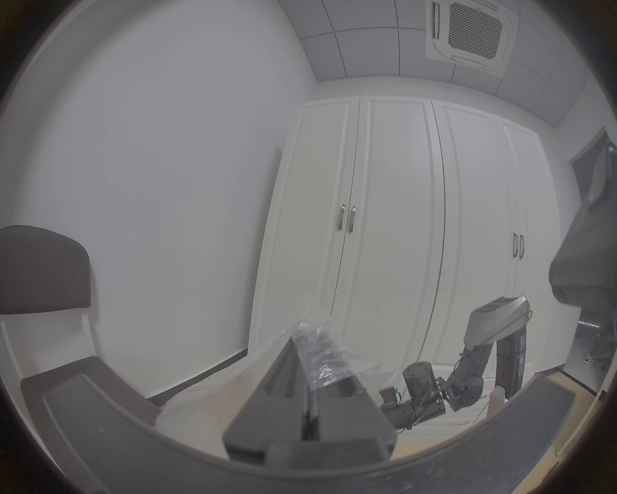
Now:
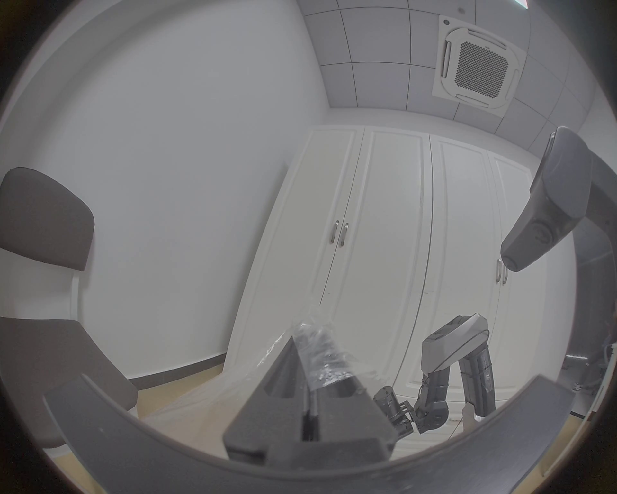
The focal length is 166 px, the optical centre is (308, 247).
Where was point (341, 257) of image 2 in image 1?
[352, 243]
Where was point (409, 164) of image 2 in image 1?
[414, 135]
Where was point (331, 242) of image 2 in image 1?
[339, 229]
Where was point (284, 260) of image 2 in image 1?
[291, 253]
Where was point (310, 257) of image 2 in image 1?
[319, 247]
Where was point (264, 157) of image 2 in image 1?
[255, 145]
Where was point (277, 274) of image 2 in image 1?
[286, 269]
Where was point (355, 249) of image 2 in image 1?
[366, 234]
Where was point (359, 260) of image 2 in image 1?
[371, 245]
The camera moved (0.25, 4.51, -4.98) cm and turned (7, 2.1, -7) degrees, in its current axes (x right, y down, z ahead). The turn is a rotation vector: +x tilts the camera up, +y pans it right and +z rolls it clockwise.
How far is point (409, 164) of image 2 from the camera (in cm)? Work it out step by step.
In image 1: (414, 135)
Lens distortion: too large to triangulate
Estimated depth ≈ 71.7 cm
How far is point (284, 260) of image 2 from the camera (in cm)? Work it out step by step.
In image 1: (291, 253)
Lens distortion: small
Corrected for the turn = (291, 253) rotated by (-7, -2.1, 7) degrees = (283, 271)
Shift in y = 271 - 260 = 11 px
Pixels from centre = 271 - 247 = 24 px
Depth = (focal length × move down - pixels from centre × move ahead) / shift = (166 × 4.51 - 24 × (-4.98)) / 11 = (748.66 - (-119.52)) / 11 = 868.18 / 11 = 78.9 cm
